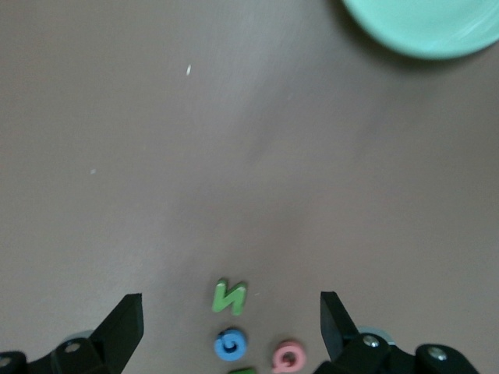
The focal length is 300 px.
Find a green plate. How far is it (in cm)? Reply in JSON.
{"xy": [425, 29], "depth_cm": 27.2}
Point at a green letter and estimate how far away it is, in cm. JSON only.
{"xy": [236, 296], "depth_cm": 31.2}
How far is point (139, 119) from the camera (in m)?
0.285
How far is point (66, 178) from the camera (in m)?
0.292
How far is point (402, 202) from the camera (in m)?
0.305
